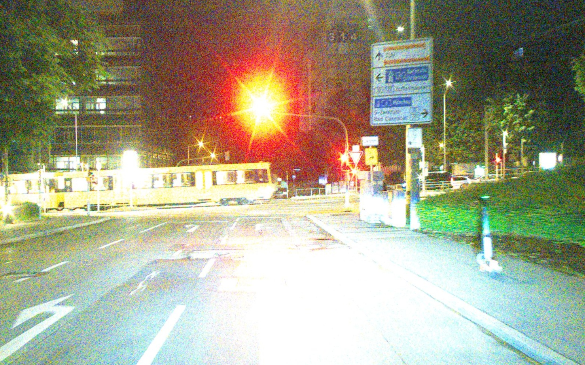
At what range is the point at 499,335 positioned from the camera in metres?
6.66

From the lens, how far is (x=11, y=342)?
638 centimetres

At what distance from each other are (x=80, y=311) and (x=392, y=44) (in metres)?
14.7

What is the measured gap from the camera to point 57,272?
39.2 ft

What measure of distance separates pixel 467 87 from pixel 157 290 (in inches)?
2884

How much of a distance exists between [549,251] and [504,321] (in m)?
5.46

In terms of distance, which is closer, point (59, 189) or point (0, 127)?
point (0, 127)

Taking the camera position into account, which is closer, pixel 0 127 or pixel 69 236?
pixel 0 127

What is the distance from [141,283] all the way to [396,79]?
1198cm

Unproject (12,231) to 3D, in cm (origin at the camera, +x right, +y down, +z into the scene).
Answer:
(-957, 160, 2181)

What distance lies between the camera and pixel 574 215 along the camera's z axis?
1165 cm

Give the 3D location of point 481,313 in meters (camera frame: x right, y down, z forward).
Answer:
(2.19, 1.45, 7.40)

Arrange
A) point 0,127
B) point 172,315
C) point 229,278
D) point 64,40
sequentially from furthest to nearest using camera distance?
point 64,40, point 0,127, point 229,278, point 172,315

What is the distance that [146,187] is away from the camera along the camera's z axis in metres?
55.6

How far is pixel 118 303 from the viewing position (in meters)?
8.40

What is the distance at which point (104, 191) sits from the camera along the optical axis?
183ft

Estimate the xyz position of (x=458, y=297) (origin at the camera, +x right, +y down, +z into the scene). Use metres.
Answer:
(2.18, 1.44, 8.39)

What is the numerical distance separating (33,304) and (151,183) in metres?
49.7

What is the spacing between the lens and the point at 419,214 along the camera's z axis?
1906cm

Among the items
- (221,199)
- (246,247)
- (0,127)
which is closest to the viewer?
(246,247)

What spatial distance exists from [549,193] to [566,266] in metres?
3.80

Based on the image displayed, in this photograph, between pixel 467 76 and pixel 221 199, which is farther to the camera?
pixel 467 76

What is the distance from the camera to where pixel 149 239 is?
19246 mm
